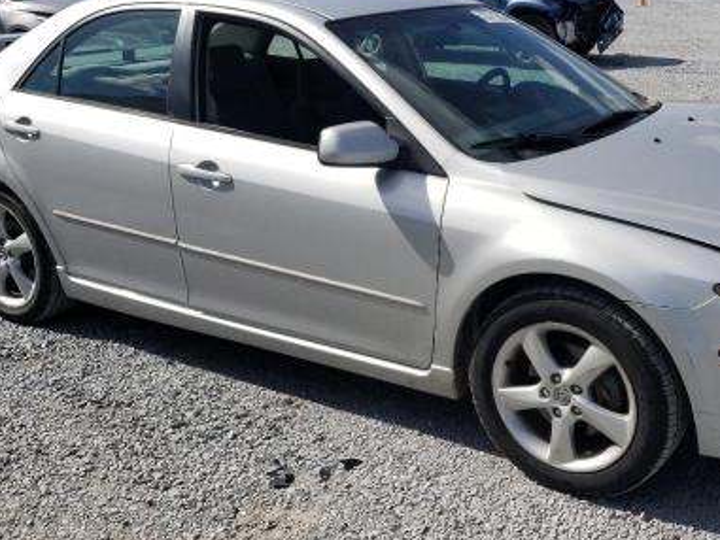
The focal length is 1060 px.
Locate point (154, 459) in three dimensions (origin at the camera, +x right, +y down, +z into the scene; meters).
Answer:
(-0.76, 0.70, 3.99)

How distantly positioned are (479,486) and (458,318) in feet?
1.96

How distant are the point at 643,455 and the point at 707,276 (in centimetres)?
63

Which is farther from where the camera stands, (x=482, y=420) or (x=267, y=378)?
(x=267, y=378)

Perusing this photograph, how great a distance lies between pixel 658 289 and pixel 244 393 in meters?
1.97

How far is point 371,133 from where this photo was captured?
144 inches

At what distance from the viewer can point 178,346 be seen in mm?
5028

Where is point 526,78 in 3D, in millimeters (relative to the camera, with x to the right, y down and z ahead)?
(698, -806, 4413)

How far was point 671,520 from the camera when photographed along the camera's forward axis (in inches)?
134

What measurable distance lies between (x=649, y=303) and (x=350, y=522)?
1.22 meters

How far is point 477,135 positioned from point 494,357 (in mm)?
821

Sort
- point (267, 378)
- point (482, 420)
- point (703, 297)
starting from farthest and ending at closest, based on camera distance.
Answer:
point (267, 378) → point (482, 420) → point (703, 297)

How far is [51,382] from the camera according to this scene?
15.4 ft

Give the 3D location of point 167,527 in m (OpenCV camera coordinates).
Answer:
(-0.63, 0.85, 3.54)

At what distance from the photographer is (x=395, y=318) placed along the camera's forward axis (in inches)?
150

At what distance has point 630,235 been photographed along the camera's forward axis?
3.28 meters

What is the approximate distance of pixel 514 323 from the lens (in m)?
3.49

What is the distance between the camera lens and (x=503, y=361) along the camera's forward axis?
357 cm

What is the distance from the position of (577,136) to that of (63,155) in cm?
221

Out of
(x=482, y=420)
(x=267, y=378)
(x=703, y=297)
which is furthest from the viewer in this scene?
(x=267, y=378)

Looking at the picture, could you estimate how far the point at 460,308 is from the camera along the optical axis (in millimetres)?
3618

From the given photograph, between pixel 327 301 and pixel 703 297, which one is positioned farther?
pixel 327 301

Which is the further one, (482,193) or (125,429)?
(125,429)
